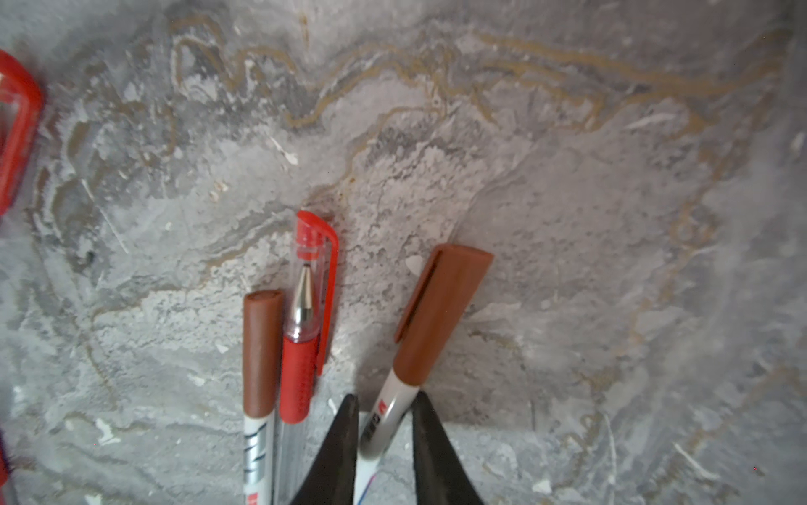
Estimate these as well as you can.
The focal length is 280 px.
The gripper must shift which way to line up with the capped red pen at column 306, row 333, left or right? Reply in plain English.
Relative to the gripper, the capped red pen at column 306, row 333 is on the left.
In the direction the gripper is pointing, how far off is the capped red pen at column 306, row 333? Give it in cm. Reply in plain English.
Projected onto the approach axis, the distance from the fingertips to the capped red pen at column 306, row 333 comes to 0.6 centimeters.
Tell me whether the capped red pen at column 306, row 333 is above or below the gripper axis in the wrist view, and how far. Give it in cm. Reply in plain English.
The tool-frame vertical offset from the gripper line to the capped red pen at column 306, row 333 comes out to 2.6 centimeters up.
Where along the depth axis is the marker at column 379, row 430, counting from the camera? Give it in cm. Reply in plain English.
Seen from the camera, the marker at column 379, row 430 lies at a depth of 7.4 centimeters.
